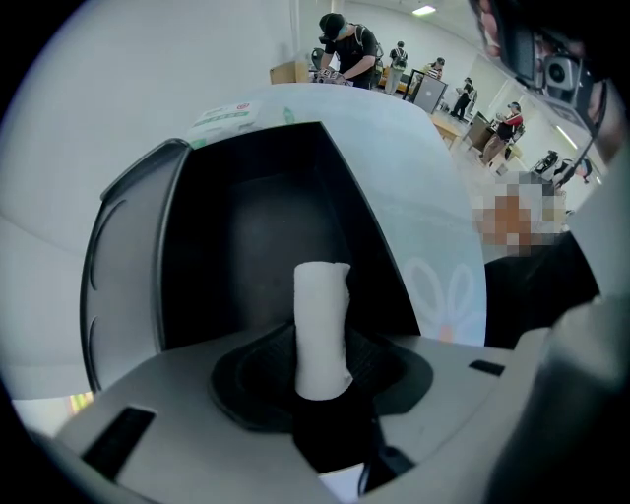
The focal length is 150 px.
Question: Camera distance of the white roll? Report lengths in meters. No need to be exact. Don't guess: give "skip" if it isn't shown.
Answer: Somewhere near 0.09 metres.

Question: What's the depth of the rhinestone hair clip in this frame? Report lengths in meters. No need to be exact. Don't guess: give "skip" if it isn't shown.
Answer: skip

